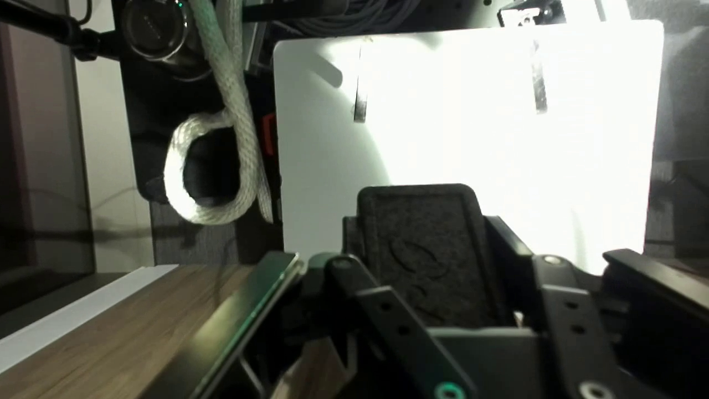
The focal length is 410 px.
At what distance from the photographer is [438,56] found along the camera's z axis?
1.064ft

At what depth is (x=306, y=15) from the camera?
0.301 meters

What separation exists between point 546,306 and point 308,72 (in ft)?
0.936

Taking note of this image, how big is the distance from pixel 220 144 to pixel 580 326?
1.225 feet

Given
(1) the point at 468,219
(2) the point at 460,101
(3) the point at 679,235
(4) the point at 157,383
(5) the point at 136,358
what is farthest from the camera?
(3) the point at 679,235

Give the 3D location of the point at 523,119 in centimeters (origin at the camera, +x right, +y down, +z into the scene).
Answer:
(13.6, -6.4, 32.6)

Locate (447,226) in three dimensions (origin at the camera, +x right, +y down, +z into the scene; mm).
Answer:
(38, 11, 165)

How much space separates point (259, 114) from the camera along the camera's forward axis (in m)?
0.383

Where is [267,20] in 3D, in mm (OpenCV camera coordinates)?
(-67, -140, 318)

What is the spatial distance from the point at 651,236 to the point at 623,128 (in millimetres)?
1088

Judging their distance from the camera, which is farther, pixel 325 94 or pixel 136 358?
pixel 136 358

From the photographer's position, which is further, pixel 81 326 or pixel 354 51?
pixel 81 326

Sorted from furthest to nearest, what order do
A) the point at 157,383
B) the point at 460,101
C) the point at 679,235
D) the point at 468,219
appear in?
the point at 679,235 > the point at 460,101 > the point at 468,219 > the point at 157,383

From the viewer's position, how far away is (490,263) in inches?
6.01

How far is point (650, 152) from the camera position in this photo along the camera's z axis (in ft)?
1.050

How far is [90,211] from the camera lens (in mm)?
1381

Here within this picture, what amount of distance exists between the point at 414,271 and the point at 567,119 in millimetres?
242

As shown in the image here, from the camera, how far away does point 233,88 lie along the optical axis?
1.096 ft

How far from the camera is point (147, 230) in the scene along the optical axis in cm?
137.1

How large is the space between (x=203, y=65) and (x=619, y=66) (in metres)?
0.348

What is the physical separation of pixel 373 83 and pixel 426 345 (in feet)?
0.917

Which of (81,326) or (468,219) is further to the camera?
(81,326)

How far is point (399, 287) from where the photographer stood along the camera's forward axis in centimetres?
15.0
